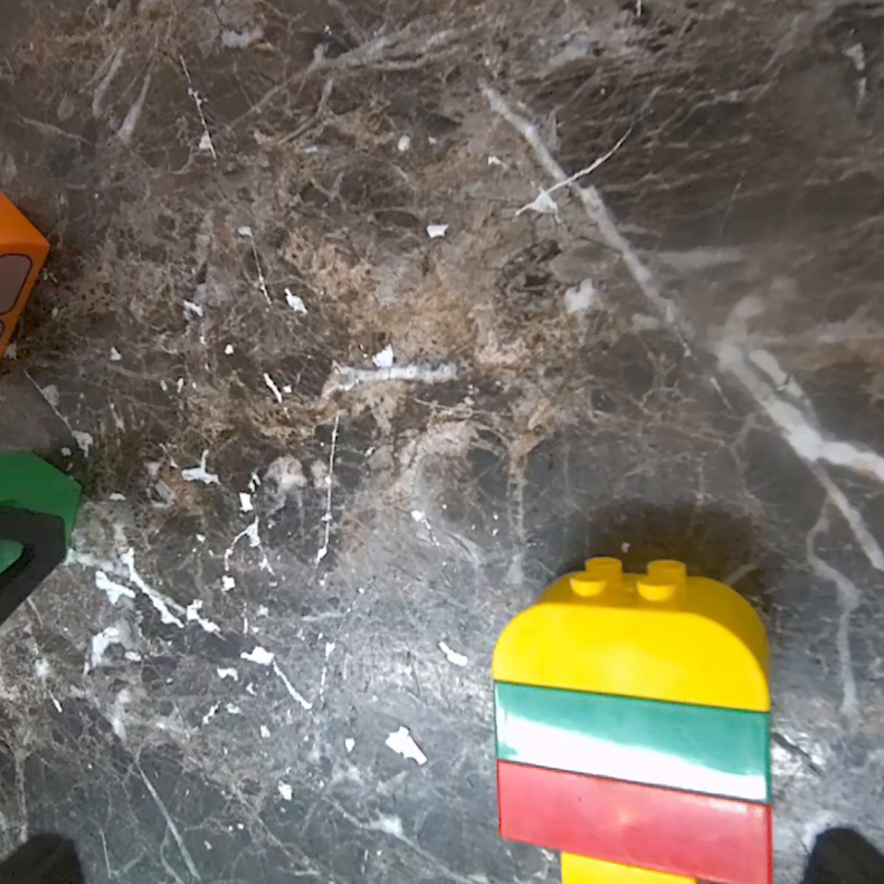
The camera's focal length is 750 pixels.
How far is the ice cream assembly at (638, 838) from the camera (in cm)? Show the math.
True size ≈ 6.1 cm
Opposite edges: (512, 841), (771, 835)
Apparent size = √((771 - 512)² + (841 - 835)²) = 259 px
Distance from the camera = focal length × true size / apparent size = 750 × 6.1 / 259 = 17.7 cm
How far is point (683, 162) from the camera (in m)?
0.19
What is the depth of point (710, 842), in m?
0.17
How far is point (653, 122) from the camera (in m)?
0.19
